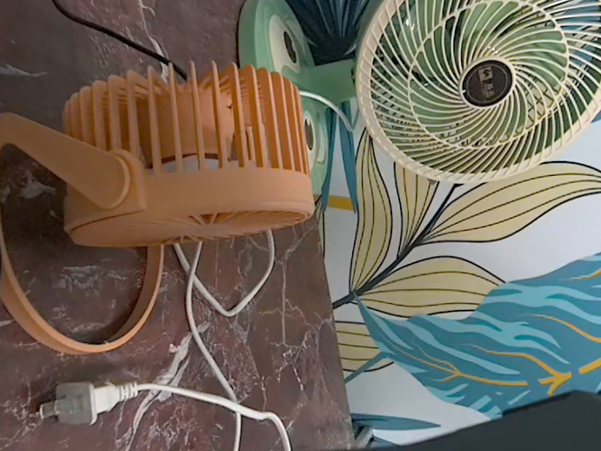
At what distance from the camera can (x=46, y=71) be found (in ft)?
1.080

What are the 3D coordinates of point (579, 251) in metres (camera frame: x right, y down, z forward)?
(0.312, 0.027, 0.695)

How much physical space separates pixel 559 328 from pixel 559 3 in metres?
0.353

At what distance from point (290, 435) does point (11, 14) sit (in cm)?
42.1

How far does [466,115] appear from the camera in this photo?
0.577 meters

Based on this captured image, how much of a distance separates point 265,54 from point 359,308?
0.357 m

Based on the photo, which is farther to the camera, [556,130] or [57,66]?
[556,130]

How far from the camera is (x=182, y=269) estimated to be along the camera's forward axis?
43.1 centimetres

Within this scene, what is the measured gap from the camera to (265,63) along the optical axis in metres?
0.585

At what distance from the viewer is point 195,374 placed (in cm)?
42.9

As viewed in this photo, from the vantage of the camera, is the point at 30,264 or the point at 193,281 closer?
the point at 30,264

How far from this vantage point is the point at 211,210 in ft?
0.817

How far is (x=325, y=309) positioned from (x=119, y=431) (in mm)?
398

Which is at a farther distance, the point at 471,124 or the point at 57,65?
the point at 471,124

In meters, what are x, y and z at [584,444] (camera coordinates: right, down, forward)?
(0.059, 0.043, 0.128)

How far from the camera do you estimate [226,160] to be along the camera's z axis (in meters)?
0.252

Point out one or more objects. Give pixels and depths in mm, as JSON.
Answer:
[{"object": "little orange plastic fan", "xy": [194, 157], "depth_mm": 250}]

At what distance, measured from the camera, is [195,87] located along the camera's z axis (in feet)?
0.830
